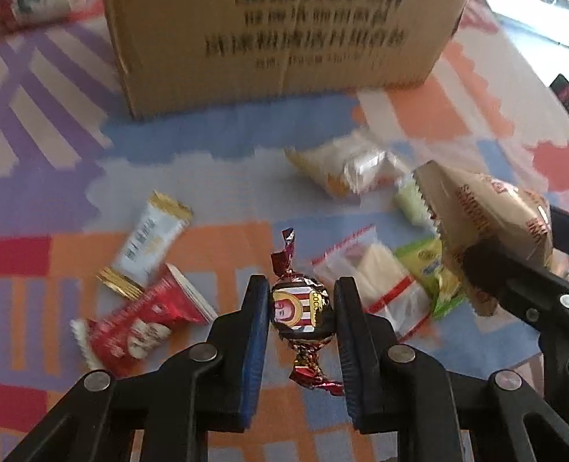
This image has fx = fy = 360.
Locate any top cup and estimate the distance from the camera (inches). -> Not in this picture
How far does pixel (458, 296) lie from the point of view of this shot in inches? Roughly is fine. -> 7 inches
What's the depth of the round foil-wrapped candy at (296, 307) in this frame in inches? Roughly is fine. -> 4 inches
